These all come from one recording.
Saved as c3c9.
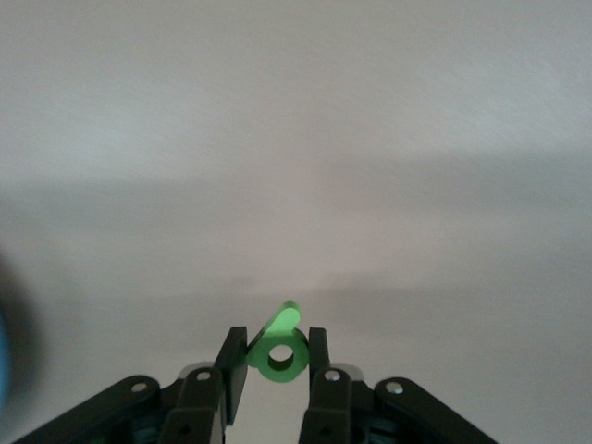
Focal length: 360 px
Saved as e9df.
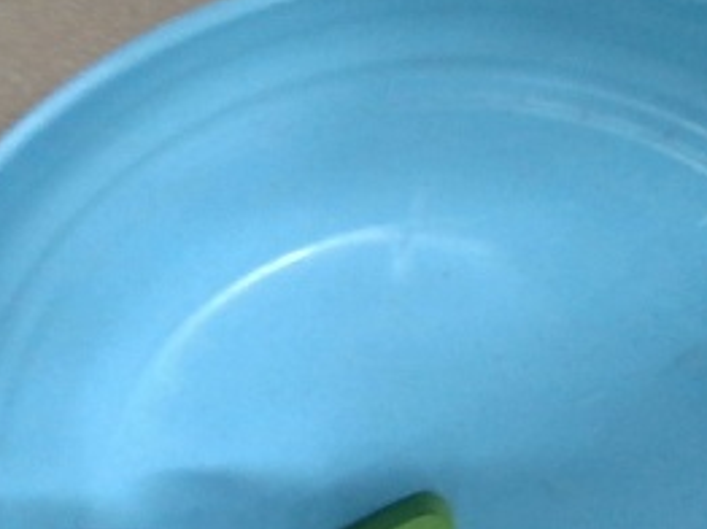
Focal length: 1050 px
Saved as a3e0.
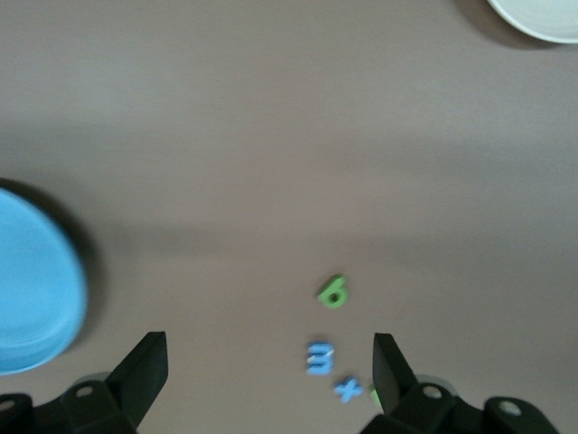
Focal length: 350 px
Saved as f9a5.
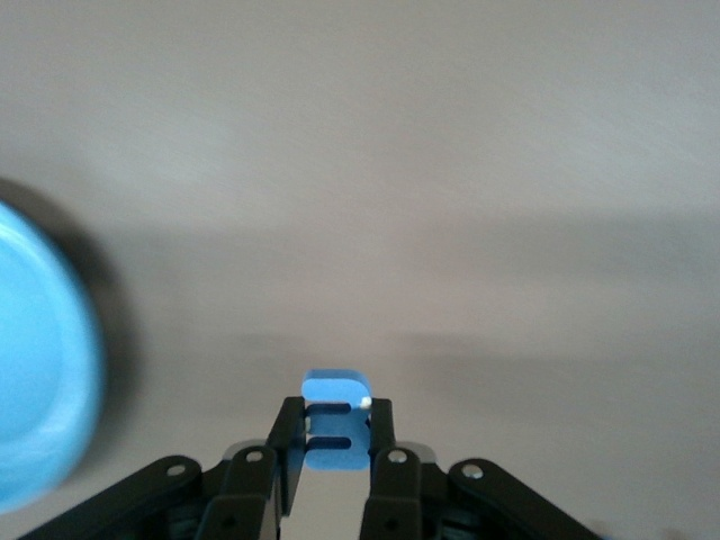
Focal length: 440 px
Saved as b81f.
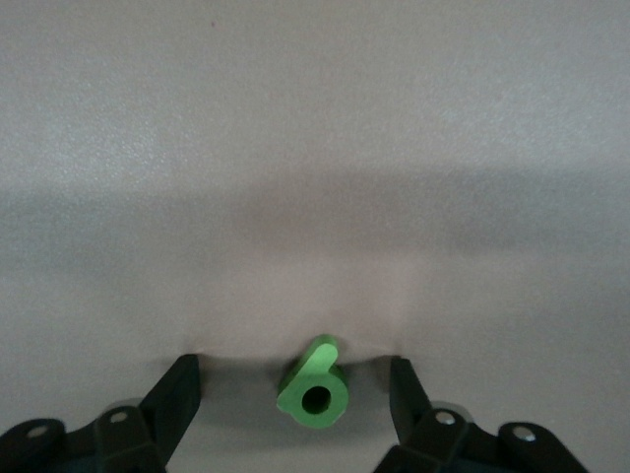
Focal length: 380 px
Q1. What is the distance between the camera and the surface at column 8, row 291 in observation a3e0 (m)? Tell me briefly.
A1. Roughly 0.346 m from the viewpoint.

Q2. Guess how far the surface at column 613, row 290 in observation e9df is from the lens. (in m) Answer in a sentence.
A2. The surface at column 613, row 290 in observation e9df sits about 0.175 m away.

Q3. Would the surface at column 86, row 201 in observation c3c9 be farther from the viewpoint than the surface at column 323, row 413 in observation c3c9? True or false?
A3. True.

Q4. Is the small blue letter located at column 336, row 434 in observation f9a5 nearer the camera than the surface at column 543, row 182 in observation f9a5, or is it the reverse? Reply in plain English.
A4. Closer: the small blue letter located at column 336, row 434 in observation f9a5

